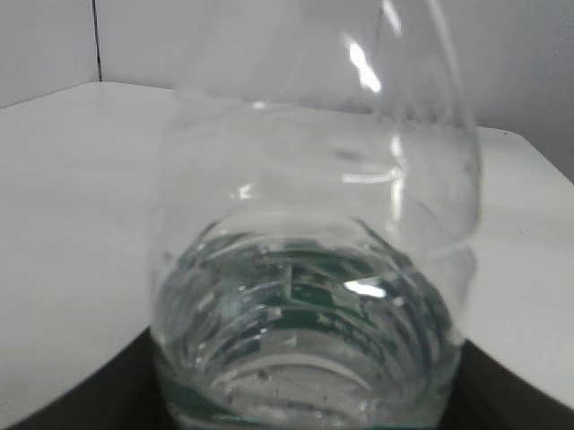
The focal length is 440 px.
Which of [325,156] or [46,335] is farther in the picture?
[325,156]

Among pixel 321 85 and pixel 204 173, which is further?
pixel 321 85

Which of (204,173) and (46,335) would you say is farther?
(204,173)

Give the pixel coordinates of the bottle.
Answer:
(313, 269)

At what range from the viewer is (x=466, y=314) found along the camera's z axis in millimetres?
227

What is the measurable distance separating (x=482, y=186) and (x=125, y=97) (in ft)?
1.391

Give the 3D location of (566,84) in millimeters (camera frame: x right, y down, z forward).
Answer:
(300, -125, 479)

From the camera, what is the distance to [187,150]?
0.394 m

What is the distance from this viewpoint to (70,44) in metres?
0.556

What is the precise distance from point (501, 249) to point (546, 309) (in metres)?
0.058

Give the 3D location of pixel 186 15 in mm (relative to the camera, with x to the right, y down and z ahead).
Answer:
(-127, -234, 563)

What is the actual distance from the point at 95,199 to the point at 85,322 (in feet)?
0.420

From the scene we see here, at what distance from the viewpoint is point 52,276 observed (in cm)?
22.9

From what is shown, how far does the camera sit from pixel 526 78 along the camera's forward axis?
0.484 meters

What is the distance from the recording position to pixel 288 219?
29.5 cm

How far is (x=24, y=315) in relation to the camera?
0.664 feet

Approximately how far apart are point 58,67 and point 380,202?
0.439m

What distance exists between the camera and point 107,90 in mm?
576
